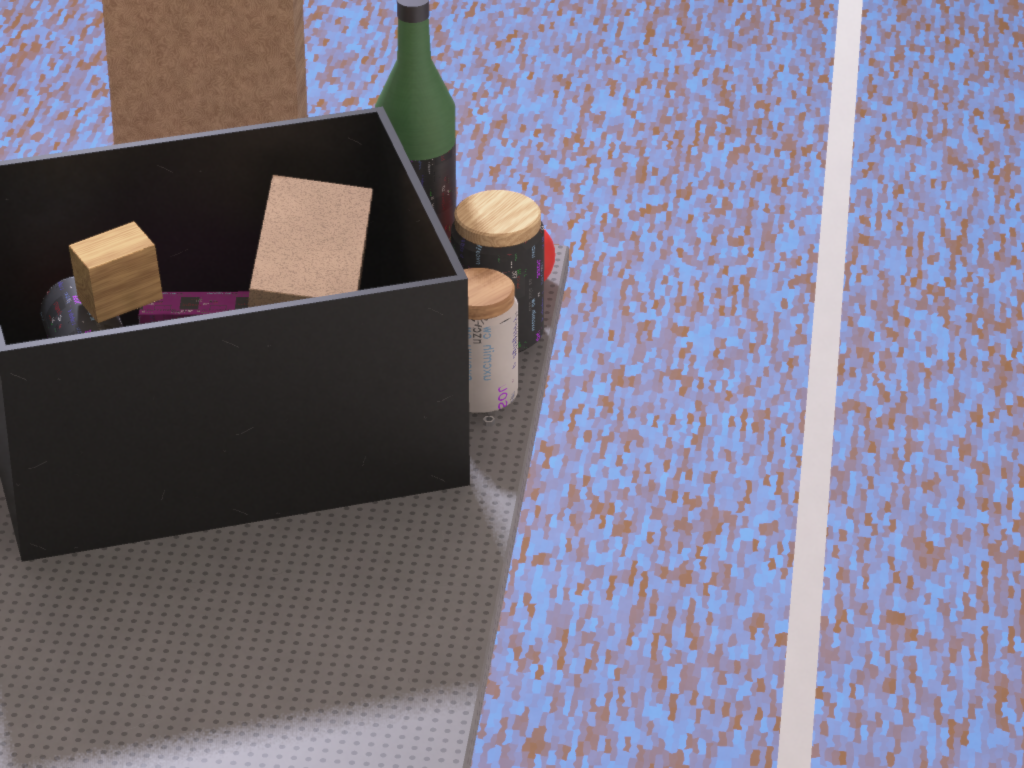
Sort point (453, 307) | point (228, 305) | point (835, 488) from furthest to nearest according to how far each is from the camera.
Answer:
point (835, 488) > point (228, 305) > point (453, 307)

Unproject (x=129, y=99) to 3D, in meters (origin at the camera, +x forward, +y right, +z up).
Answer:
(4.518, -0.542, 0.403)

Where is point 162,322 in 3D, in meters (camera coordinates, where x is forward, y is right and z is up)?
(2.655, -0.291, 0.051)

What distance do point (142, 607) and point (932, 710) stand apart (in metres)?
1.552

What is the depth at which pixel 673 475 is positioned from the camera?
4.383m

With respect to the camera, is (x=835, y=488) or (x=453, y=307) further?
(x=835, y=488)

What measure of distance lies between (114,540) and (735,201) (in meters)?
2.345

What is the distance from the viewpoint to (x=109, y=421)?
2690mm

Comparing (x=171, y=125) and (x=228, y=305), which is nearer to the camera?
(x=228, y=305)

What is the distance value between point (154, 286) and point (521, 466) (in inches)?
14.39

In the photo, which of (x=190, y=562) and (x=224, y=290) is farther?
(x=224, y=290)

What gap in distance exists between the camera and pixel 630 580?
13.763ft

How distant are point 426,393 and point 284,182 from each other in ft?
0.884

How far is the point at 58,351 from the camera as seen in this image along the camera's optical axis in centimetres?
263.6

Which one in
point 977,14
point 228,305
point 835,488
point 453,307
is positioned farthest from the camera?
point 977,14

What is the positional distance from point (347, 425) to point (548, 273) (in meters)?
0.385

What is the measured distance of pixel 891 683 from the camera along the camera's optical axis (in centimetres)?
402.6

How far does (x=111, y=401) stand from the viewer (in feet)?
8.788

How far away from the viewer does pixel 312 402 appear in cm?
273.7

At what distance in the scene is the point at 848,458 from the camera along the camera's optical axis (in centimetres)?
441.5

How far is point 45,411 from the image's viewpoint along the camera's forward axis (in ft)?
8.746

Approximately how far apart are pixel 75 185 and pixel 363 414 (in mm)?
363

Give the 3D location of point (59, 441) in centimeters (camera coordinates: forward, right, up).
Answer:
(268.7, -38.1, -4.8)
